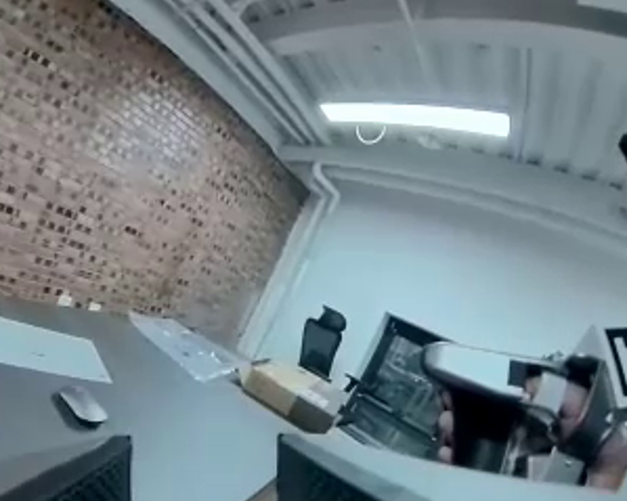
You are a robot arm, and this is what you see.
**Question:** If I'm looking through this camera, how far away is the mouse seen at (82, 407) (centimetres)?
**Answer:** 38.2 centimetres

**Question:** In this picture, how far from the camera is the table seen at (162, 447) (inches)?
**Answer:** 16.9 inches

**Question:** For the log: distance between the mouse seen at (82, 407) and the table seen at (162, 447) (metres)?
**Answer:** 0.156 metres

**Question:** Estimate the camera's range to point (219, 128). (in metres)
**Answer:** 2.555 metres

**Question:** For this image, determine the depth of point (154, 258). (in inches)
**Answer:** 90.2 inches

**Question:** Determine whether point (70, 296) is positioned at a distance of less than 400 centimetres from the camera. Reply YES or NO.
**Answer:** YES

